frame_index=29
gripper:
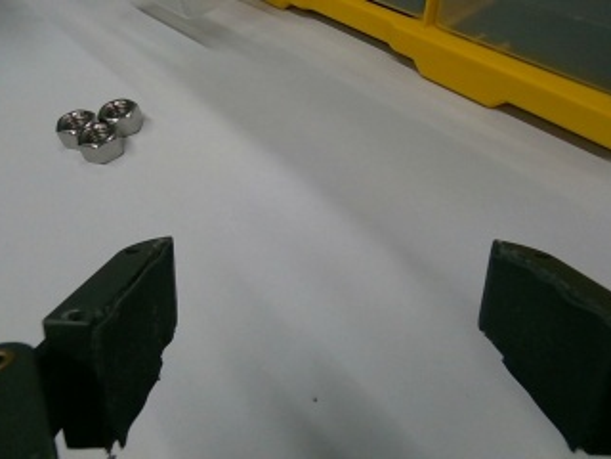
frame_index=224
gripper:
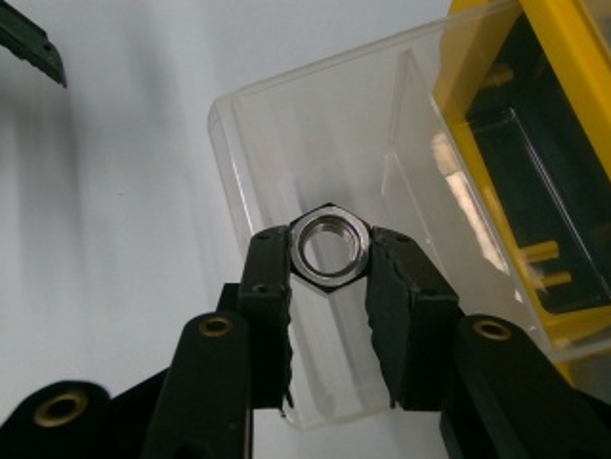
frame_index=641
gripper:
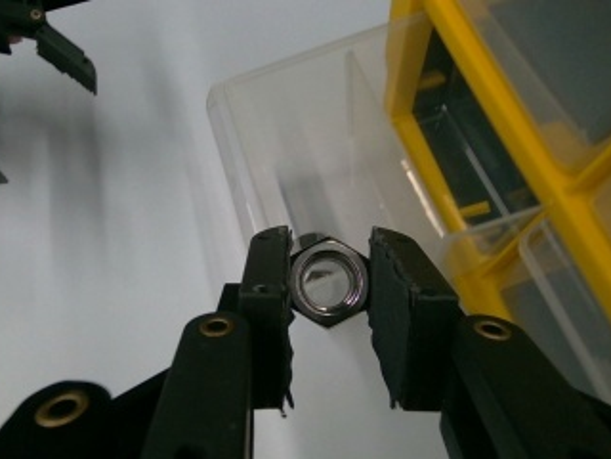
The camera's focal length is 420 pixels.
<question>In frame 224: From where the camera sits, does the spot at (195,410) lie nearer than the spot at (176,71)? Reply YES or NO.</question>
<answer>YES</answer>
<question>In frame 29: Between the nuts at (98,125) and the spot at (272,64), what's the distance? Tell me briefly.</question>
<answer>Roughly 0.121 meters in a straight line.</answer>
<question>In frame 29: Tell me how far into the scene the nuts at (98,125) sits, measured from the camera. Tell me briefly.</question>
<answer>0.223 meters, roughly.</answer>
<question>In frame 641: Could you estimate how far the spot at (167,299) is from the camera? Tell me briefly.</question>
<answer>Somewhere near 0.269 meters.</answer>
